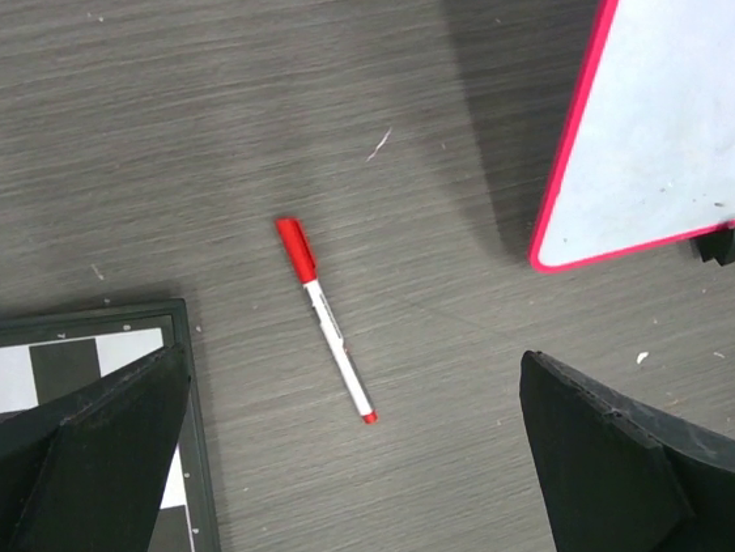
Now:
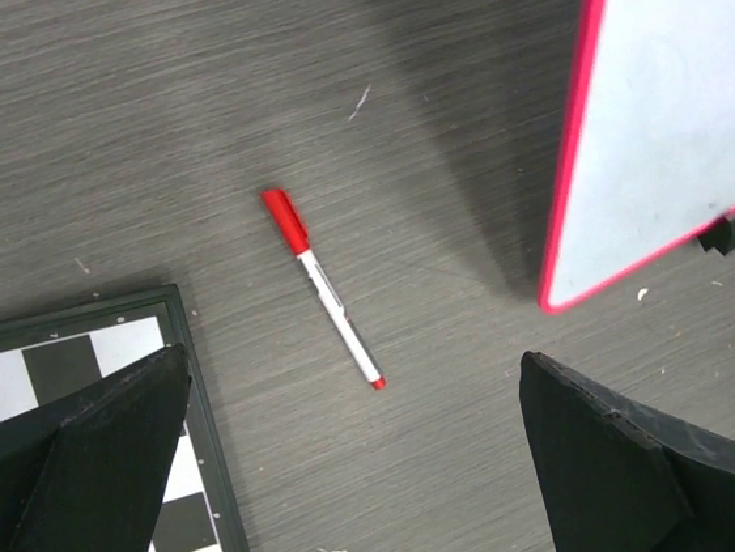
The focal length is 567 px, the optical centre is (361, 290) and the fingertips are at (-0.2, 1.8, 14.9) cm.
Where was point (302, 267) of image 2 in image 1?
[307, 296]
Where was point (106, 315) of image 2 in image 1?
[113, 322]
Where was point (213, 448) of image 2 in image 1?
[200, 463]
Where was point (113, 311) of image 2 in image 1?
[120, 319]
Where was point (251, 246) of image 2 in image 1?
[261, 270]
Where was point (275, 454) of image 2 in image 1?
[260, 476]
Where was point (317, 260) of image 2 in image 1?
[322, 291]
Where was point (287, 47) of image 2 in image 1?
[315, 86]
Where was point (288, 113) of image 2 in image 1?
[310, 147]
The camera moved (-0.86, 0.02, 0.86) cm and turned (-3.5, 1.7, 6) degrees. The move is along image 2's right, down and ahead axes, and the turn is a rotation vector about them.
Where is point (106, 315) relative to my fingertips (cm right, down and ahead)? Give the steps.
Match in image 1: (113, 322)
Lens distortion: small, but the parallax is too slight for a reliable depth
Depth by eye ≈ 30.6 cm
Right of the camera = (x - centre x) * depth / focal length = (106 - 361) * 30.6 / 567 = -13.8 cm
Down from the camera = (y - centre y) * depth / focal length = (315 - 290) * 30.6 / 567 = 1.3 cm
Offset = (right, down, depth) - fingertips = (-13.8, 1.3, 30.6) - (-0.2, 1.8, 14.9) = (-13.6, -0.5, 15.7) cm
Is that point where the fingertips would close? no
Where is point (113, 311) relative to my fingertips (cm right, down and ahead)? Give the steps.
Match in image 1: (120, 319)
Lens distortion: small, but the parallax is too slight for a reliable depth
Depth by eye ≈ 30.6 cm
Right of the camera = (x - centre x) * depth / focal length = (113 - 361) * 30.6 / 567 = -13.4 cm
Down from the camera = (y - centre y) * depth / focal length = (311 - 290) * 30.6 / 567 = 1.1 cm
Offset = (right, down, depth) - fingertips = (-13.4, 1.1, 30.6) - (-0.2, 1.8, 14.9) = (-13.2, -0.7, 15.7) cm
Is that point where the fingertips would close? no
